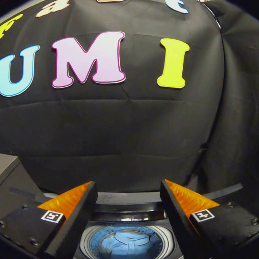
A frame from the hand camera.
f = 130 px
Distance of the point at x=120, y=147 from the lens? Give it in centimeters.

I'd say 68.4 cm.

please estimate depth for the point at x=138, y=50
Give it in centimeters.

Looks like 51.4 cm.

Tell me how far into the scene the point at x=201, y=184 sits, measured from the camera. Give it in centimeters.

Looks like 75.2 cm.

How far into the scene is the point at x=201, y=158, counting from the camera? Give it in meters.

Depth: 0.787 m.

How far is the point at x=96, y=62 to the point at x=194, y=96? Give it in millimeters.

Close to 526 mm.

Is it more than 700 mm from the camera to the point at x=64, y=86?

nope

